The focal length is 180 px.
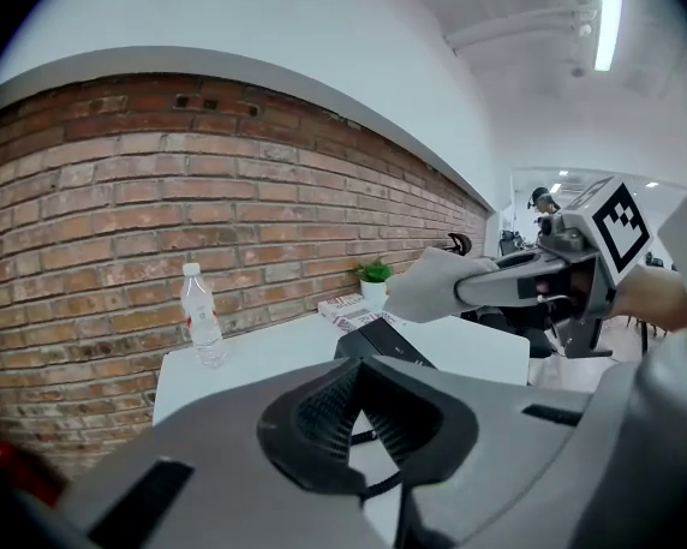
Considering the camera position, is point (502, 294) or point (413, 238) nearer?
point (502, 294)

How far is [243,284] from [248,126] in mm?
433

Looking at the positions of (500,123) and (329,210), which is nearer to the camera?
(329,210)

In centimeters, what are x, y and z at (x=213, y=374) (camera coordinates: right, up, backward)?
(-28.2, -21.4, -32.1)

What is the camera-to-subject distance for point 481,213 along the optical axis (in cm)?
188.2

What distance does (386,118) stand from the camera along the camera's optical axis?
1.600ft

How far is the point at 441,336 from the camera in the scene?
0.45 meters

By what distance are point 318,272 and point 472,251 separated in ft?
6.53

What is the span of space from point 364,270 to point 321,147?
0.46 metres

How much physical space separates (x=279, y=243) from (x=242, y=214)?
0.426 ft

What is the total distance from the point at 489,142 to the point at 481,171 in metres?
0.74

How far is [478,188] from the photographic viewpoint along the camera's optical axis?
123.0 centimetres

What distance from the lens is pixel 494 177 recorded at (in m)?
1.62

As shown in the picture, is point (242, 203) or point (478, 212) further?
point (478, 212)

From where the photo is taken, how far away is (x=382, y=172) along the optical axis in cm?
71.3

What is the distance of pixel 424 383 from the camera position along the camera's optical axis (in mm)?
63

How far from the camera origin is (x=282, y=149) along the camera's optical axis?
0.46 metres

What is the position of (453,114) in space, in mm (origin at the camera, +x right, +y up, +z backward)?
(683, 1021, -799)

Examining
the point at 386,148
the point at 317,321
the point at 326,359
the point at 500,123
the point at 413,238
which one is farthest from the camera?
the point at 500,123

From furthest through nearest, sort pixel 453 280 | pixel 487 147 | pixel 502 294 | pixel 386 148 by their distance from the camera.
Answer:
pixel 487 147
pixel 386 148
pixel 453 280
pixel 502 294

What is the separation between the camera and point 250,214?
1.466 ft

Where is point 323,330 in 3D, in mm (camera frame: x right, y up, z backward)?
(-59, -165, -519)

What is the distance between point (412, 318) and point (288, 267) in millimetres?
430
